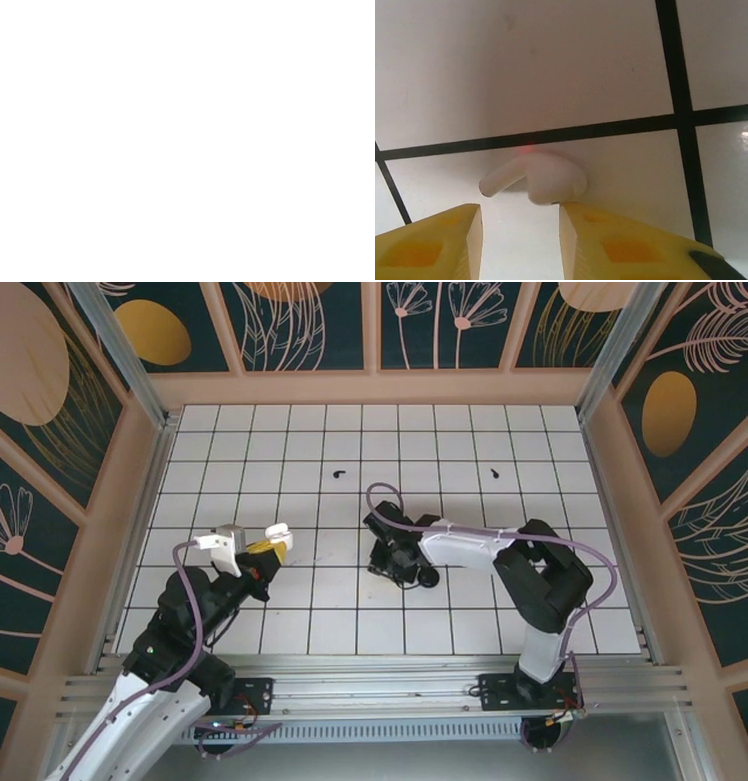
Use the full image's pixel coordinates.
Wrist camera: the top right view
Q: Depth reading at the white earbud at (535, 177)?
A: 0.095 m.
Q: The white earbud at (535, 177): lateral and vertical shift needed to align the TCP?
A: Right by 0.004 m; up by 0.009 m.
